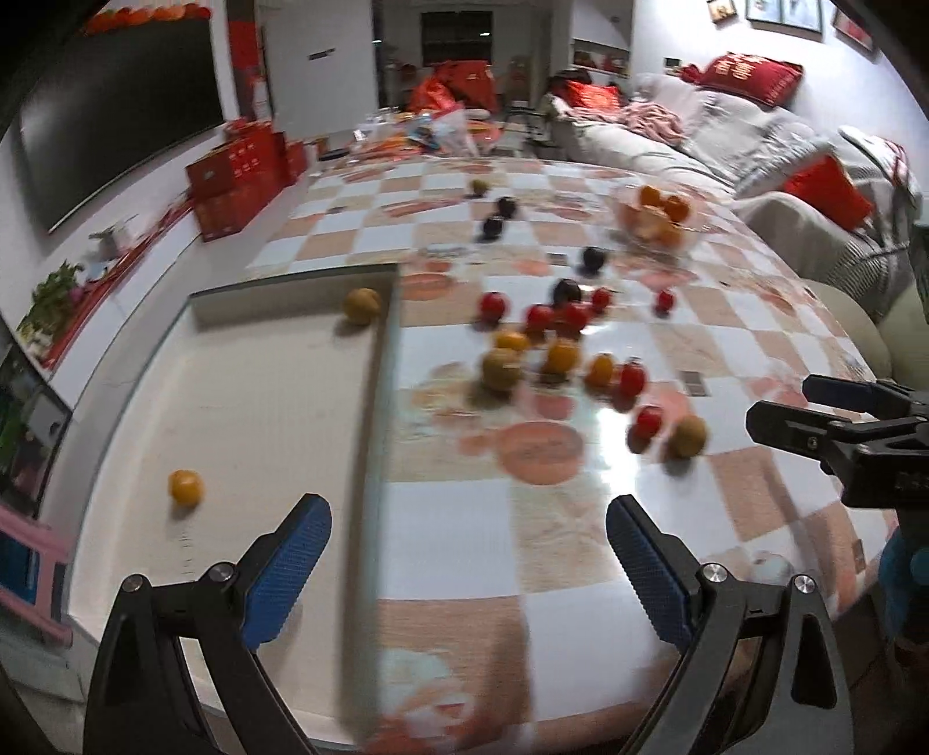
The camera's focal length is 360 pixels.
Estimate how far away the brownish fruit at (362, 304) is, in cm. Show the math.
Physical span ≈ 2.9 cm
Opposite edges: (362, 287), (362, 327)
Apparent span = 327 − 287 = 40 px
Distance from the camera = focal length × physical span / apparent span = 360 × 2.9 / 40 = 26.1 cm
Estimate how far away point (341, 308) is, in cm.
26.6
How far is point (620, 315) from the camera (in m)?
0.268
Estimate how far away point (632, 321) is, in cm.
26.4
